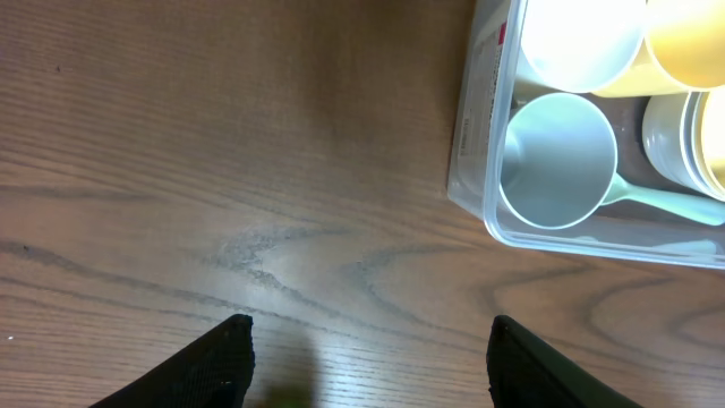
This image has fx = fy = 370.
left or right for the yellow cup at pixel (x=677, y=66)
right
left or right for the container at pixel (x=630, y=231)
right
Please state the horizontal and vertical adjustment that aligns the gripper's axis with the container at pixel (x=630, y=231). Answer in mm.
228 millimeters right; 87 millimeters down
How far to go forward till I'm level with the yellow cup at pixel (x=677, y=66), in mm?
approximately 170 millimeters
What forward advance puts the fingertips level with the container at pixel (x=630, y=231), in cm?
approximately 20.1 centimeters
